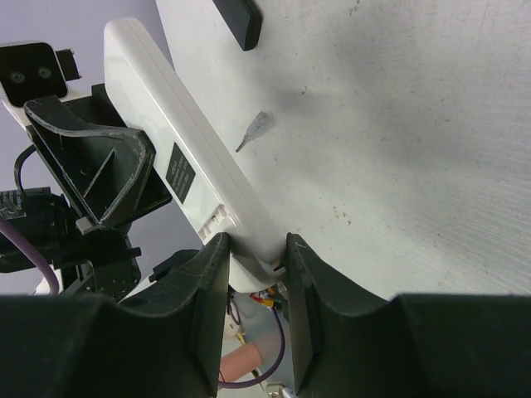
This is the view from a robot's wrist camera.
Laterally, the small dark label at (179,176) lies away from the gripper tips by 0.036 m left.
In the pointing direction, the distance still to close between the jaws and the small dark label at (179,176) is 0.024 m.
